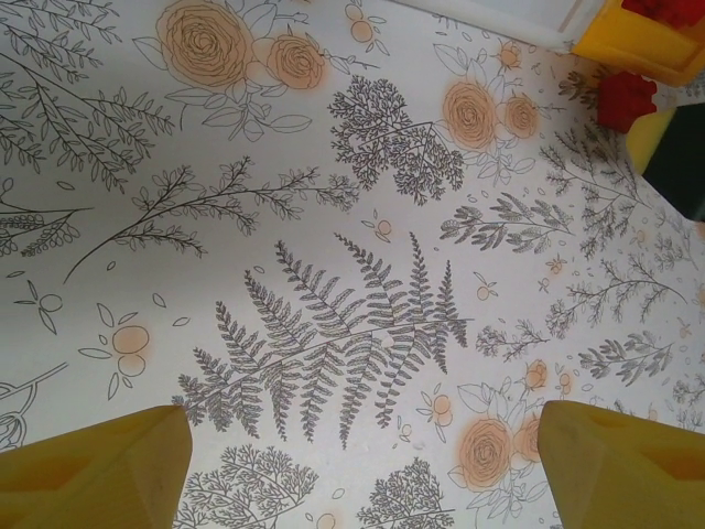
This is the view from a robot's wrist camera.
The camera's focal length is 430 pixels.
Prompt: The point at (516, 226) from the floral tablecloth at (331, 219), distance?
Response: around 12.2 centimeters

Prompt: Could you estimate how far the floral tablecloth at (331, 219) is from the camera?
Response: around 20.8 centimeters

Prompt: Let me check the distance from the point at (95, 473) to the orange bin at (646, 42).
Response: around 34.2 centimeters

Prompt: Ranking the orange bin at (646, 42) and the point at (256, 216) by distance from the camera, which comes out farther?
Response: the orange bin at (646, 42)

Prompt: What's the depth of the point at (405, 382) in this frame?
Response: around 22.2 centimeters

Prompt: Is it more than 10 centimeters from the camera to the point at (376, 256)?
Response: yes

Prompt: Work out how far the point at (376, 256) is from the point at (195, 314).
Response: around 9.0 centimeters

